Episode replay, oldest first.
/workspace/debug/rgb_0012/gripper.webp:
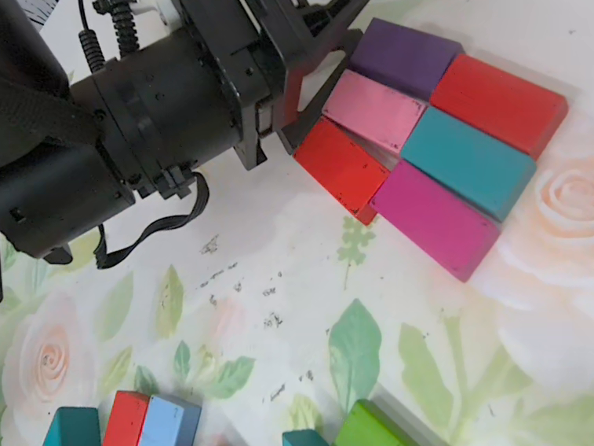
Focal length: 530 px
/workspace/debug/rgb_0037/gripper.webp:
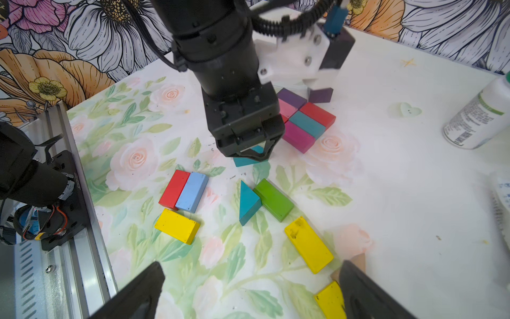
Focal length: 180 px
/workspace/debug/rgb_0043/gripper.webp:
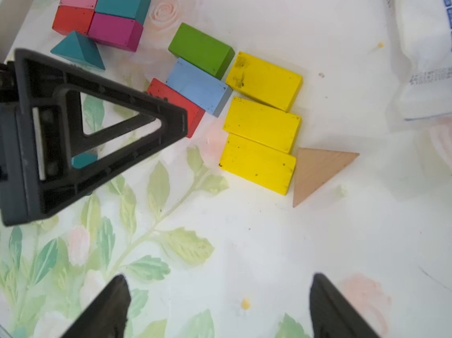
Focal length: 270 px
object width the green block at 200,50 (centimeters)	3.0
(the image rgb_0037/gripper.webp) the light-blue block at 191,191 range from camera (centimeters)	28.0
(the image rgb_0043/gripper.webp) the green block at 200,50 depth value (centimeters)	25.7
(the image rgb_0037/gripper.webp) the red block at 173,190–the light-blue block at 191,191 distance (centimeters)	3.1
